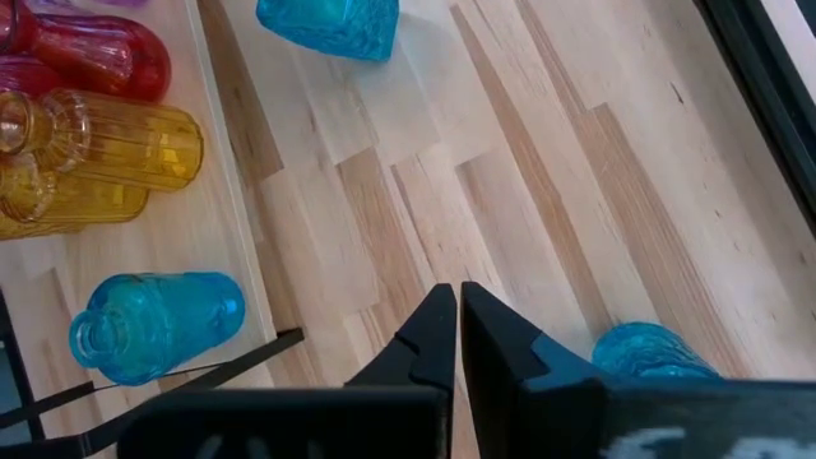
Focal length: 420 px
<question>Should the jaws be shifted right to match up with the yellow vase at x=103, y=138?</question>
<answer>Nope</answer>
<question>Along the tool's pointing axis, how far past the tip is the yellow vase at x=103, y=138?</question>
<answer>16.7 centimeters</answer>
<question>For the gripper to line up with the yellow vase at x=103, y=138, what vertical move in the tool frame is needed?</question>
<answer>1.9 centimeters up</answer>
